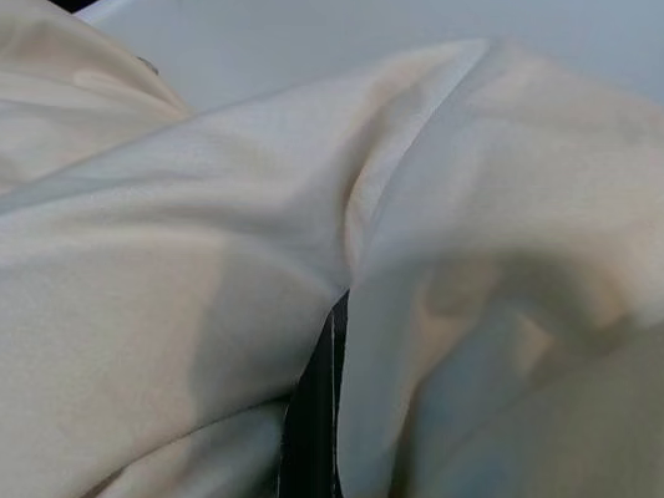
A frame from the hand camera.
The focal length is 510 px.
Pixel (355, 197) and pixel (495, 286) differ in depth, and the closer of them is pixel (495, 286).
When pixel (435, 340) and pixel (253, 135) are compared by camera distance, the farther is pixel (253, 135).
The 3D distance between pixel (253, 135) and pixel (435, 340) comes to 5.5 centimeters.
In camera coordinates, pixel (530, 183) has a depth of 7.0 centimeters.
The camera is separated from pixel (214, 264) by 8.4 centimeters.
